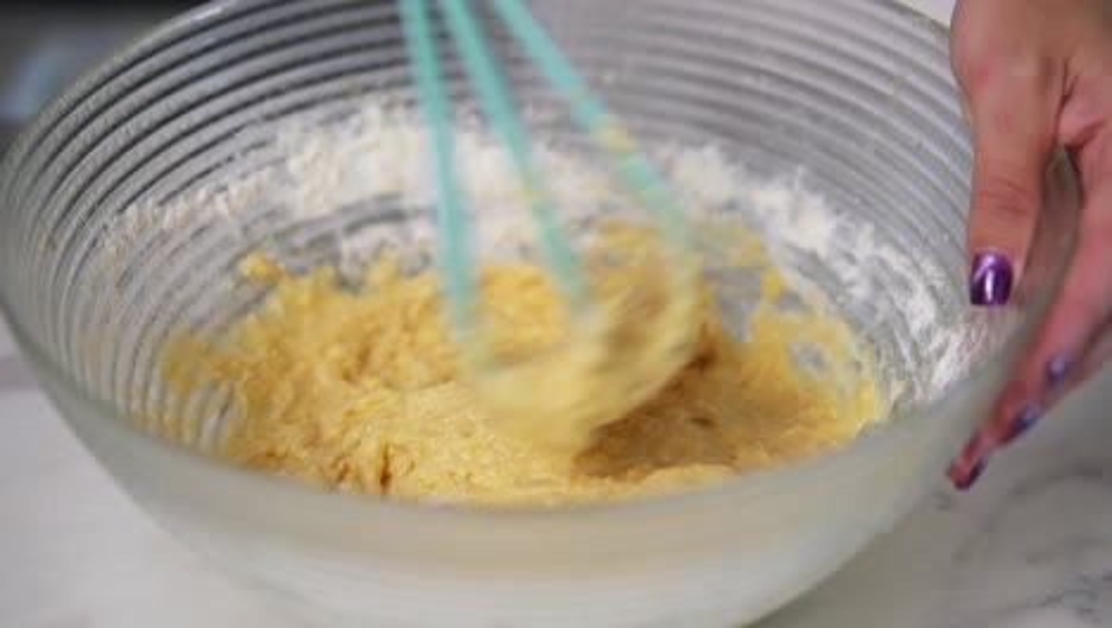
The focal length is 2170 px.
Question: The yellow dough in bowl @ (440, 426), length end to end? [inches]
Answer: About 6.7in.

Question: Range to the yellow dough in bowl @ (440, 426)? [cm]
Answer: About 49.5cm.

